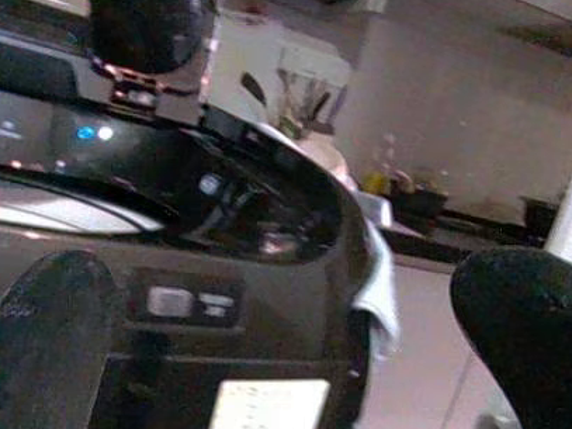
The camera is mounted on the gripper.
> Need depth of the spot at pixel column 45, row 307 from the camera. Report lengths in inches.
3.0 in
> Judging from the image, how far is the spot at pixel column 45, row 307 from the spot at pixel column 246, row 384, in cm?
21.2 cm
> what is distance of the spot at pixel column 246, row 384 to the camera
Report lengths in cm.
27.5 cm
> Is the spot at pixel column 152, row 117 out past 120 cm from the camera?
no
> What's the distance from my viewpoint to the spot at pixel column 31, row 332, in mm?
69 mm
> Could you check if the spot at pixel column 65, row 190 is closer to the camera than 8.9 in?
no
